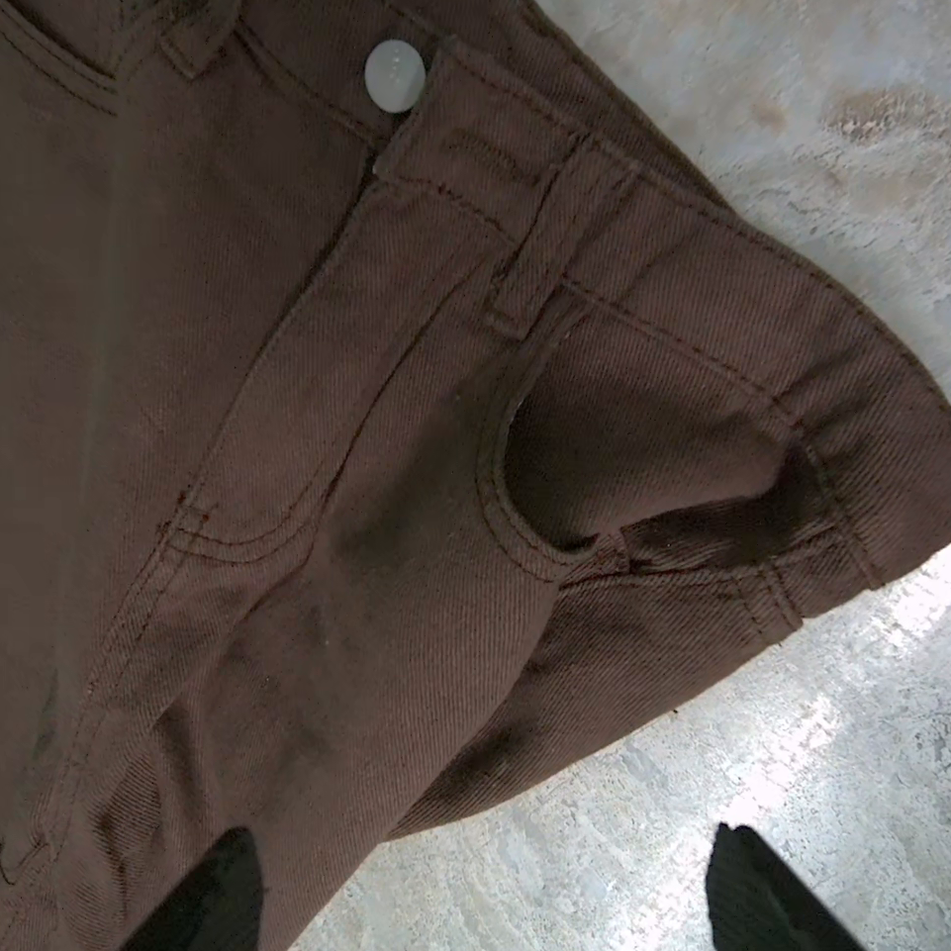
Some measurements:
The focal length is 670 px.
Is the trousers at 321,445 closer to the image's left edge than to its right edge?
Yes
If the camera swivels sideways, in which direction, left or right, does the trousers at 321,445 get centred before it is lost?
Left
